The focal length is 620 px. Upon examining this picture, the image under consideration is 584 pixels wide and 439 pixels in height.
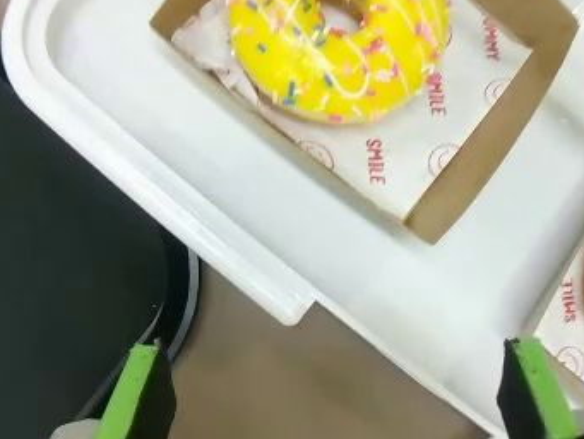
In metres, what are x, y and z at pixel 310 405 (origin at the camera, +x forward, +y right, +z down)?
(0.241, 0.007, 0.074)

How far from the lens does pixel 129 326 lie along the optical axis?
0.246m

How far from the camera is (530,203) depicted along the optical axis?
0.239 m

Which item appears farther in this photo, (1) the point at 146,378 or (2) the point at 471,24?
(2) the point at 471,24

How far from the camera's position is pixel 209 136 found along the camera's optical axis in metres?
0.240

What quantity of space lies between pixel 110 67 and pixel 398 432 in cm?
18.7

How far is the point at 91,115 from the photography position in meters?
0.219

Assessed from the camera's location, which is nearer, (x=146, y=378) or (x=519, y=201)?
(x=146, y=378)

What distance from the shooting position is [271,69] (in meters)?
0.217

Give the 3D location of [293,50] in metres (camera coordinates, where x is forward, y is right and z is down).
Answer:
(0.212, 0.001, -0.059)

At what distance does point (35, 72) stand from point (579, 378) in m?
0.241

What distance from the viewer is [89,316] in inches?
9.73

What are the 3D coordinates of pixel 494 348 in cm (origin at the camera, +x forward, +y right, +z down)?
(23.5, 7.9, 5.2)

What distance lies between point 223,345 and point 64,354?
0.224ft

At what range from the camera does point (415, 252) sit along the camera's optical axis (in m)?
0.239

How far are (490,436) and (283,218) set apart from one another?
123mm

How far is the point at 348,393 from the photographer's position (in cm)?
24.3

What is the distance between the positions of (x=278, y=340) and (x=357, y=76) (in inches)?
4.14

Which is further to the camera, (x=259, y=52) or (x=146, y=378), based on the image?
(x=259, y=52)

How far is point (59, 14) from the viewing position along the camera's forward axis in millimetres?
225

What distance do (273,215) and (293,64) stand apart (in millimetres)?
58
